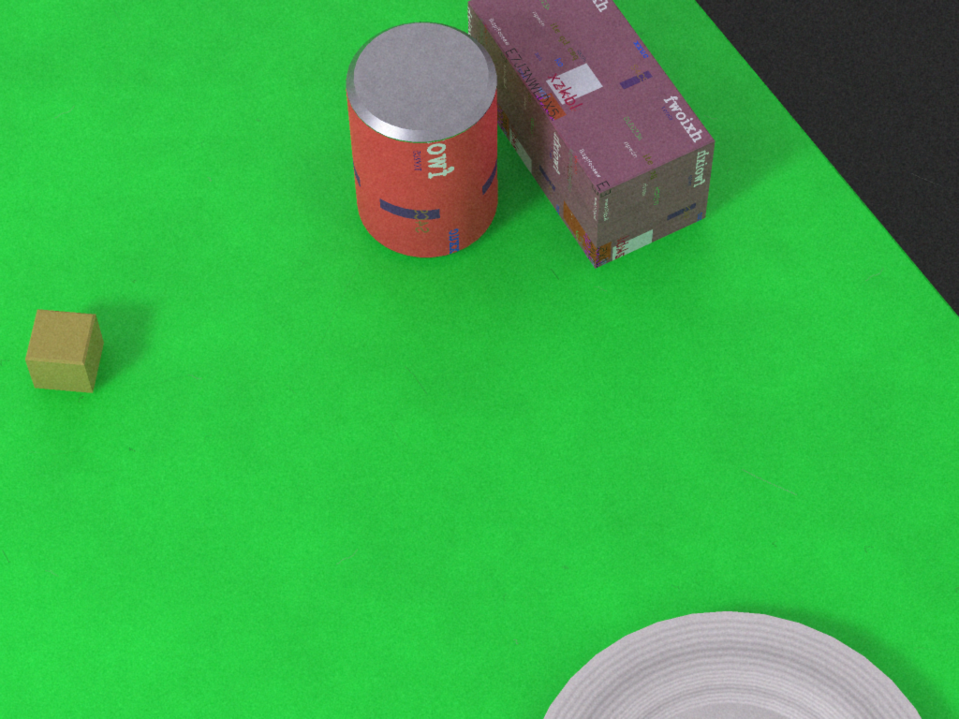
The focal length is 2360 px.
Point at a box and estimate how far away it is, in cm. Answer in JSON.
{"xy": [596, 121], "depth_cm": 118.9}
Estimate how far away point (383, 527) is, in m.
1.151
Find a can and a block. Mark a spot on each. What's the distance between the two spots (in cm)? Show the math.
Can: at (424, 138), depth ~ 113.8 cm
Block: at (65, 350), depth ~ 116.9 cm
Offset in the image plane ~ 20.6 cm
Depth offset = 116.9 - 113.8 = 3.1 cm
Straight-line distance = sqrt(offset in the image plane**2 + depth offset**2) = sqrt(20.6**2 + 3.1**2) = 20.8 cm
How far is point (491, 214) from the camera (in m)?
1.229
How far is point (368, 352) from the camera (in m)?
1.202
